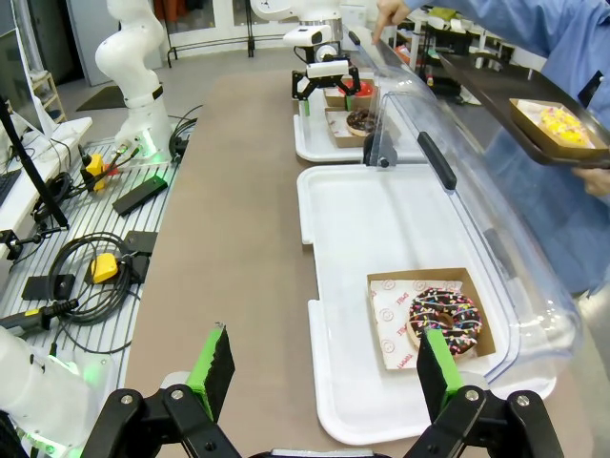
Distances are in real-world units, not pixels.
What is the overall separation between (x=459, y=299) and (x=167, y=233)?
1.499 ft

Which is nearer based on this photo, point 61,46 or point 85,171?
point 85,171

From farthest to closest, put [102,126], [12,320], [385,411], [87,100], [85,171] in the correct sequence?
1. [87,100]
2. [102,126]
3. [85,171]
4. [12,320]
5. [385,411]

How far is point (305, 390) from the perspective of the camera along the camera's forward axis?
0.370 metres

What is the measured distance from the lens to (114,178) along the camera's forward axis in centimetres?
89.8

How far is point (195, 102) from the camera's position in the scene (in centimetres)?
286.0

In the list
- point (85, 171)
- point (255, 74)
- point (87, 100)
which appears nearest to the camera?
point (85, 171)

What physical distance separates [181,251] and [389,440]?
39.8 centimetres

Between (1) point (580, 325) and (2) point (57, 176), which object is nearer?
(1) point (580, 325)

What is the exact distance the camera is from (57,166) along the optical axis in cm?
86.9

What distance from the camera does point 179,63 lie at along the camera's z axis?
3738 mm

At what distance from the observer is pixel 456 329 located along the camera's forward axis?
37.1 centimetres

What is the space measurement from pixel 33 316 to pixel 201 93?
9.680 feet

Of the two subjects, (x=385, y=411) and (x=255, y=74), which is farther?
(x=255, y=74)

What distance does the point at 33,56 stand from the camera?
87.48 inches

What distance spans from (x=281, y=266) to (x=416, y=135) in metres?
0.257

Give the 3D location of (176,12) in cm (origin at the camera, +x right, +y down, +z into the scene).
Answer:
(-152.9, -265.8, 330.8)

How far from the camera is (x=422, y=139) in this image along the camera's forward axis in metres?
0.359

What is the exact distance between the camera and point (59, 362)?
1.478 ft

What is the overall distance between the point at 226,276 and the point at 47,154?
0.925 metres

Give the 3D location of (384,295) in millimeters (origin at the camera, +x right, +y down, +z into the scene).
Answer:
(104, 77, 444)

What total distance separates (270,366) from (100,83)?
4.589m

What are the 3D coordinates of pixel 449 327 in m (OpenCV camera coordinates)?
(0.170, 0.108, 0.375)
